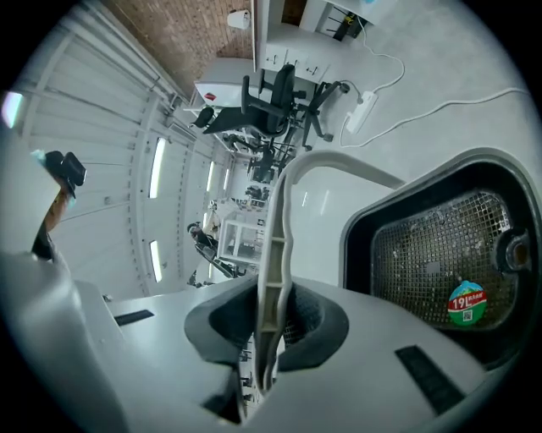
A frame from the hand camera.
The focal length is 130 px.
Between the spot at pixel (x=191, y=171) and the power strip at (x=360, y=110), the object deeper in the scene is the spot at pixel (x=191, y=171).
The scene depth at the spot at pixel (x=326, y=213) is 0.71 metres.
Of the spot at pixel (x=310, y=188) and the spot at pixel (x=324, y=275), the one nearer the lens is the spot at pixel (x=324, y=275).
The range from the camera to the spot at pixel (x=189, y=198) is 3.82 metres.
The distance between the lens and the spot at pixel (x=158, y=207) is 2.69 metres.
